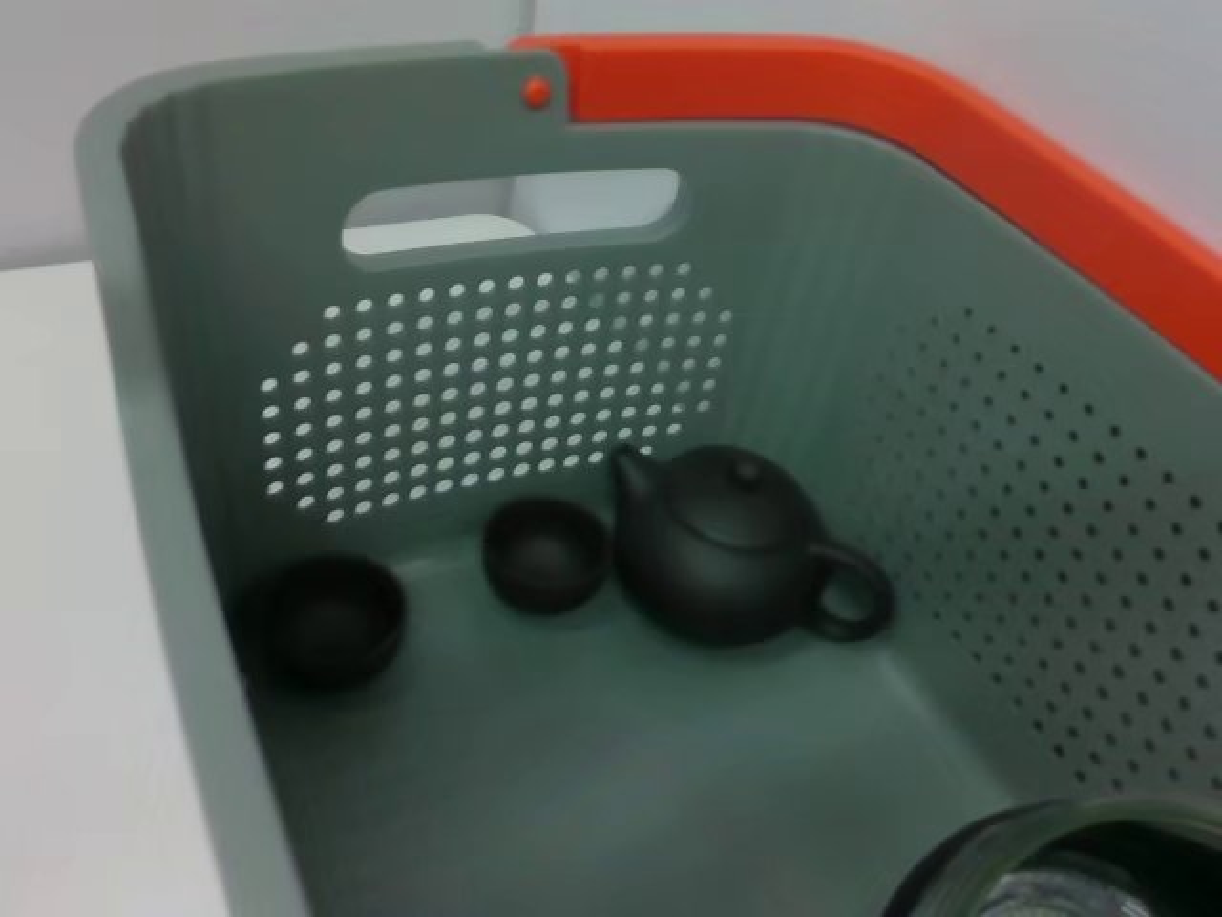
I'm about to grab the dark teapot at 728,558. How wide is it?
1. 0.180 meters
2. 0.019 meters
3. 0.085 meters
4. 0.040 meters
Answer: 3
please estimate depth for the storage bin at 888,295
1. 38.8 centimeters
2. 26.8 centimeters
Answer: 1
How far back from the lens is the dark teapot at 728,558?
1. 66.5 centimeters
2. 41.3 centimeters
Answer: 2
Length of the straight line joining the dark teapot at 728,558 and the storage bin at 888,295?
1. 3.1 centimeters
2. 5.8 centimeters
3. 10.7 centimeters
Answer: 3
